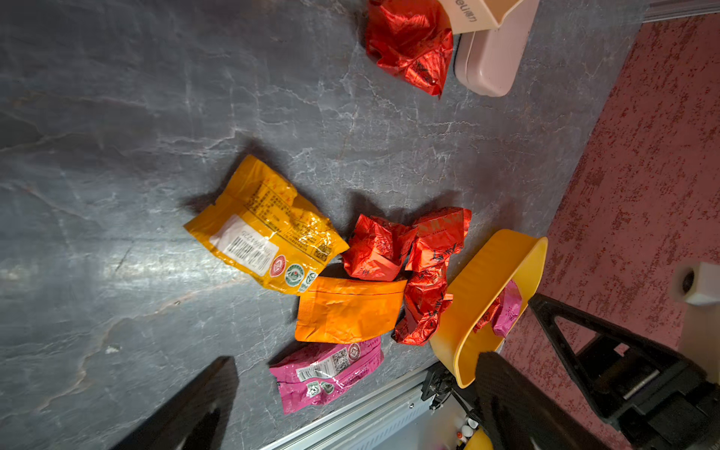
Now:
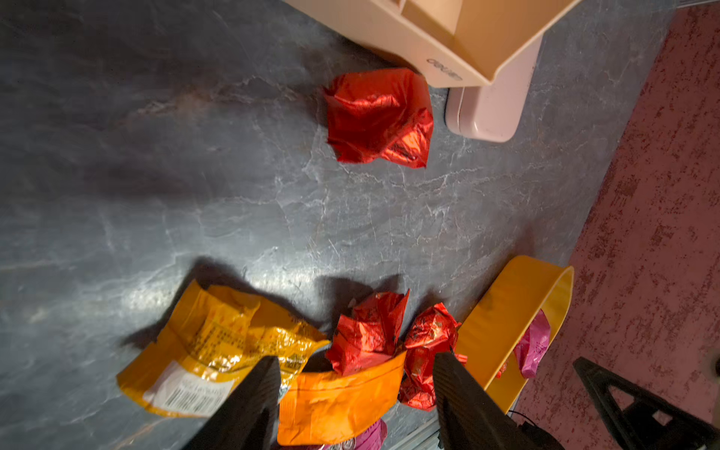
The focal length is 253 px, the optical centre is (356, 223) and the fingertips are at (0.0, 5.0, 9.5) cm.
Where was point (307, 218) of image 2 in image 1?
[339, 128]
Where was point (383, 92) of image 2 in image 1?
[418, 11]
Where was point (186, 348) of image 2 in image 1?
[245, 205]
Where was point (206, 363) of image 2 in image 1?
[261, 220]
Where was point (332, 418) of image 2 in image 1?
[345, 319]
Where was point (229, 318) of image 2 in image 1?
[280, 187]
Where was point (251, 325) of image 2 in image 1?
[293, 204]
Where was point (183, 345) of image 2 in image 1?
[241, 204]
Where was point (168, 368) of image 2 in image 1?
[230, 219]
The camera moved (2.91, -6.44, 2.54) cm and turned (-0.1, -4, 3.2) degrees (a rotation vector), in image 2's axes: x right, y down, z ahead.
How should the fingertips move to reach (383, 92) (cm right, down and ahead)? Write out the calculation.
In image 1: (418, 11)
Lens distortion: small, but non-square pixels can throw off triangulation
Estimated depth ≈ 13.1 cm
Right of the camera ≈ 1.4 cm
Down from the camera ≈ -6.3 cm
Offset = (right, down, depth) - fingertips = (1.4, -6.3, 13.1) - (0.0, 5.0, 9.5) = (1.4, -11.3, 3.6) cm
Would the fingertips close on that exact spot? no
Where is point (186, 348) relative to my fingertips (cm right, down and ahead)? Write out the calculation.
In image 1: (245, 205)
Lens distortion: small
Corrected for the turn = (245, 205) rotated by (0.1, 4, -3.2) degrees = (265, 211)
Parallax in y = 211 - 348 = -137 px
Pixels from centre = 211 - 223 = -12 px
Depth = (focal length · move down - pixels from centre · move ahead) / parallax = (253 · (-6.44) - (-12) · 2.54) / (-137) = (-1629.32 - (-30.48)) / (-137) = -1598.84 / (-137) = 11.7 cm
Right of the camera ≈ -7.9 cm
Down from the camera ≈ 5.4 cm
Offset = (right, down, depth) - fingertips = (-7.9, 5.4, 11.7) - (0.0, 5.0, 9.5) = (-7.9, 0.4, 2.2) cm
Would the fingertips close on that exact spot? no
